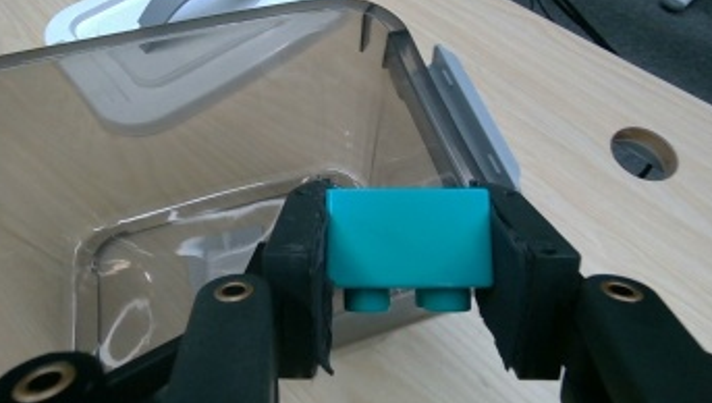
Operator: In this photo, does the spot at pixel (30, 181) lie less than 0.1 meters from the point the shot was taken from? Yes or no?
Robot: No.
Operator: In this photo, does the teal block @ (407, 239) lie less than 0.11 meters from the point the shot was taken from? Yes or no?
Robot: Yes.
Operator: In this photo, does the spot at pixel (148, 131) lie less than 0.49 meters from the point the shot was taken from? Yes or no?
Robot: Yes.
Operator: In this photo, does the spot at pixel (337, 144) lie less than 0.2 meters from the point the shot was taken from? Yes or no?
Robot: No.
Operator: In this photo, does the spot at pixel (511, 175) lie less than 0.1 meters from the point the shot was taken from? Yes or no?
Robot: No.
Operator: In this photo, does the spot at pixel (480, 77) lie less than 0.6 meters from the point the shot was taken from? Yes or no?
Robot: Yes.
